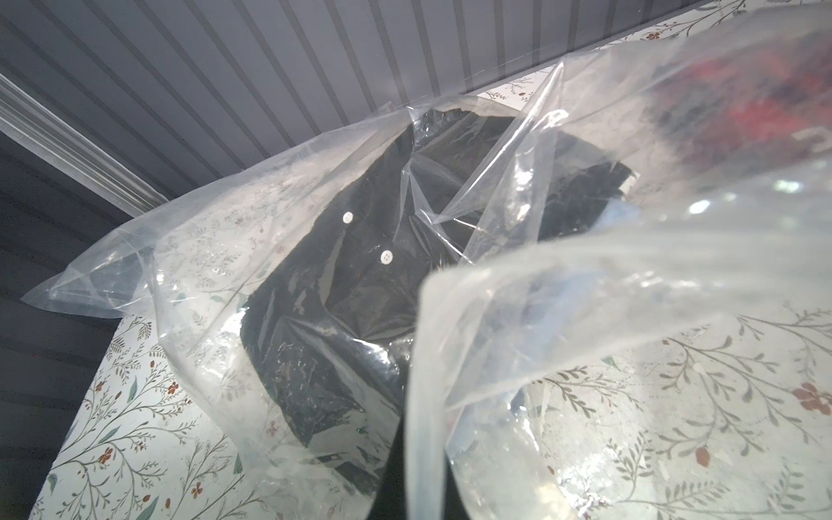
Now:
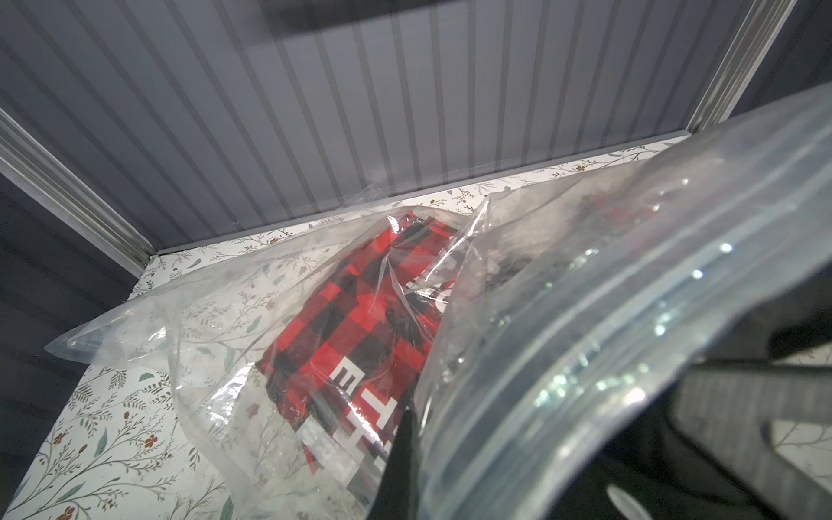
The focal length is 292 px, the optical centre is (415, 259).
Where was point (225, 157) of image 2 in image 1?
[213, 88]
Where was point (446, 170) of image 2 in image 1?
[469, 72]
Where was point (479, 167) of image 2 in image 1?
[511, 62]
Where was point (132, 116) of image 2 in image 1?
[105, 48]
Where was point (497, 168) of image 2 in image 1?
[535, 60]
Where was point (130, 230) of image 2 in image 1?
[144, 187]
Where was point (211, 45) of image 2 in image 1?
out of view
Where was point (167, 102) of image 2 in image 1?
[134, 24]
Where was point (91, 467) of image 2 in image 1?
[125, 412]
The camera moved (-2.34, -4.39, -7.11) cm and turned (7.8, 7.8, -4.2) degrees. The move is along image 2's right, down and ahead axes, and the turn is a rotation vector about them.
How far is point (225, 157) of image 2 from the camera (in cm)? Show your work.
Same point in image 1: (213, 88)
Lens distortion: small, but non-square pixels can throw off triangulation
Depth by eye: about 49.8 cm
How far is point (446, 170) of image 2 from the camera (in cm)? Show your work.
Same point in image 1: (469, 72)
Lens distortion: small, but non-square pixels can throw off triangulation
Depth by eye: about 58.7 cm
